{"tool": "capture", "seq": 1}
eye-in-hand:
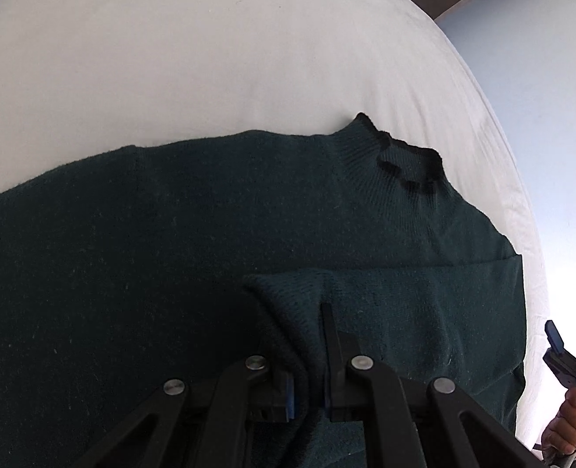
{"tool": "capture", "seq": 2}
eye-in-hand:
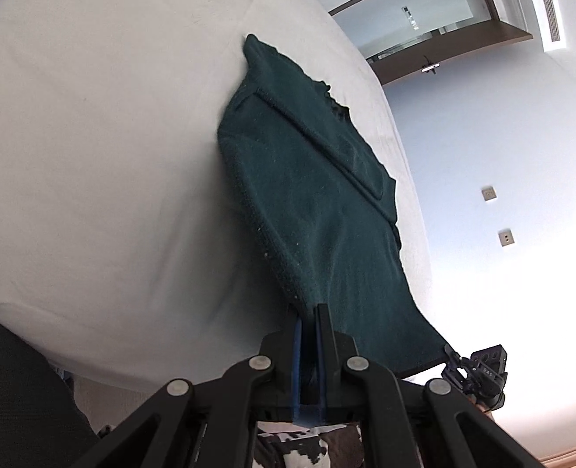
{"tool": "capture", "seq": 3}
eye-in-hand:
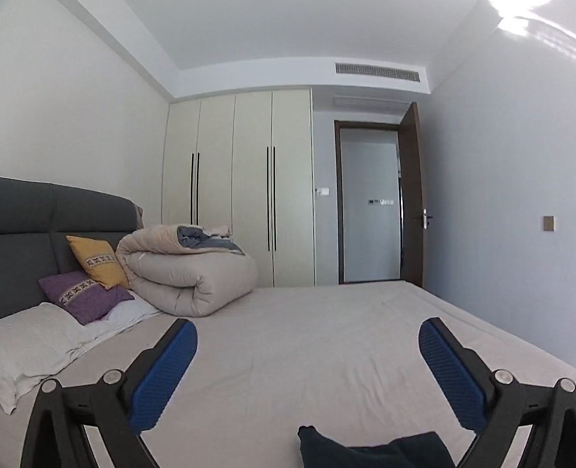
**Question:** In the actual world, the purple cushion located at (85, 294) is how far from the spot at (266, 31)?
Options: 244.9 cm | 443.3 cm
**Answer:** 244.9 cm

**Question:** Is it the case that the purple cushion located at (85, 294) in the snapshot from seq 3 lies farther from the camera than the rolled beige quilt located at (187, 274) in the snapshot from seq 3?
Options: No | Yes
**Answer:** No

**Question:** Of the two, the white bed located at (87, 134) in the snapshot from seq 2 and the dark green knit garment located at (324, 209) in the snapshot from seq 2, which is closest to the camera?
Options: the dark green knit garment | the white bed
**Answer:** the white bed

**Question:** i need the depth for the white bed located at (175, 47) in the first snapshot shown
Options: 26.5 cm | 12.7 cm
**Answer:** 12.7 cm

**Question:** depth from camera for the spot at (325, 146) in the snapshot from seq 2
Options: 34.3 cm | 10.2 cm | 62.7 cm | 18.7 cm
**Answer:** 34.3 cm

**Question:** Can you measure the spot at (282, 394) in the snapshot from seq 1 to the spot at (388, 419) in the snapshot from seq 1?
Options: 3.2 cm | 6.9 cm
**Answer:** 3.2 cm

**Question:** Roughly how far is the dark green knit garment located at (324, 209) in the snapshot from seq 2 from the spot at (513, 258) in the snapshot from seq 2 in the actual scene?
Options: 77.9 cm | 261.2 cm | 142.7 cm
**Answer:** 142.7 cm

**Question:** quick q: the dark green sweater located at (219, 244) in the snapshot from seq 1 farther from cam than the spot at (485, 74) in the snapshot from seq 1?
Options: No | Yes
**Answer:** No

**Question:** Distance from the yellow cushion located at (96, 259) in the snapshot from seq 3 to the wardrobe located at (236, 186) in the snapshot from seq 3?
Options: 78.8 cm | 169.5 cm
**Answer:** 169.5 cm

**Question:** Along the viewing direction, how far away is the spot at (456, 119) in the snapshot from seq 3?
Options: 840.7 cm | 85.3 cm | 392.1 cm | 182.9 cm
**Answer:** 182.9 cm

